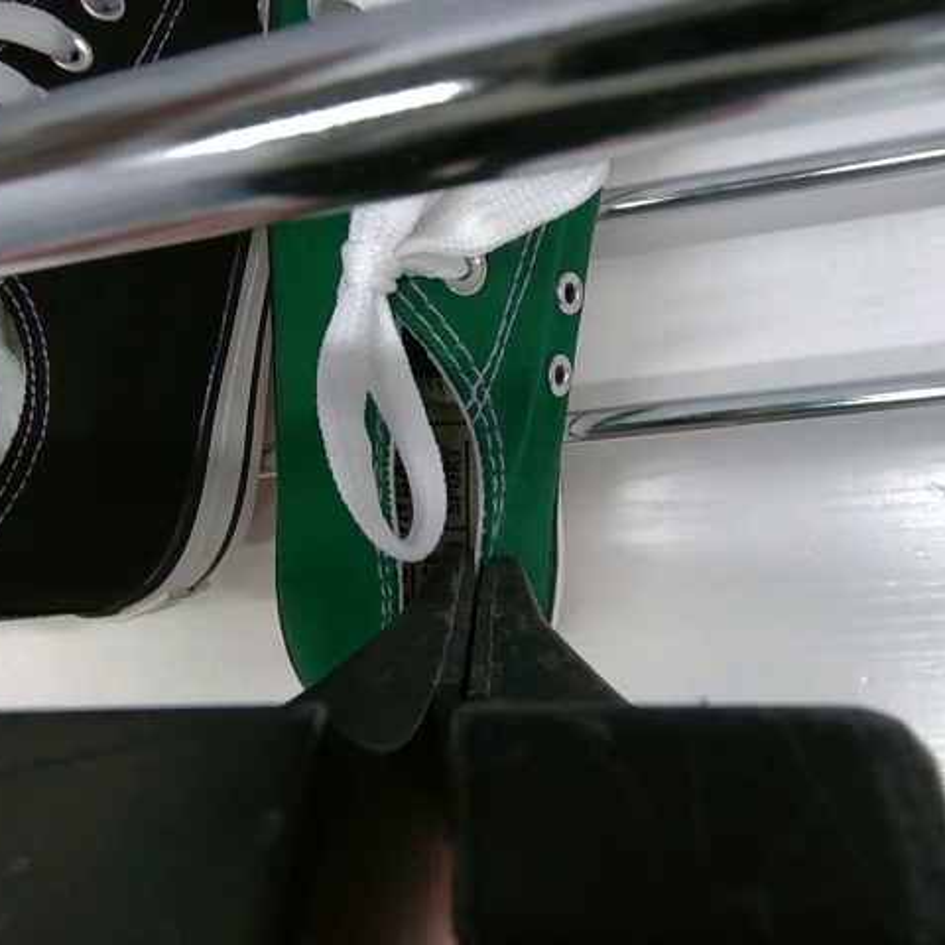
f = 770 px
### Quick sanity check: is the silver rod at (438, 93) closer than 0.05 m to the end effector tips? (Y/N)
N

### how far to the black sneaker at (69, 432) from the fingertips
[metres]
About 0.097 m.

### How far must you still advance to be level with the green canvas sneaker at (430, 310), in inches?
0.6 in in the pointing direction.

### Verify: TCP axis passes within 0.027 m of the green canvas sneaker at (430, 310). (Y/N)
N

